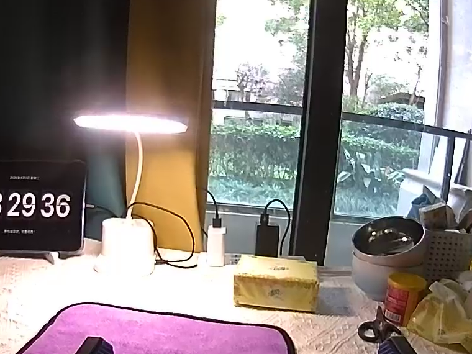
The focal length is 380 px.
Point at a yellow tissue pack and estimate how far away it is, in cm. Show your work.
Location: (276, 283)
Edges: (234, 279), (318, 287)
Size in the image = √((318 − 234)² + (287 − 279)²) = 84 px
Actual size ≈ 11.7 cm
Distance from the camera = focal length × actual size ÷ size in the image = 380 × 11.7 ÷ 84 = 52.9 cm
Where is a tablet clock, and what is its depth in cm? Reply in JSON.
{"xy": [17, 205], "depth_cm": 62.2}
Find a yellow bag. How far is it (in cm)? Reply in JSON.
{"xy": [441, 320], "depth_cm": 43.8}
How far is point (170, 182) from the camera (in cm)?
64.4
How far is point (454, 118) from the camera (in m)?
2.175
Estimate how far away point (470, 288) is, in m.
0.454
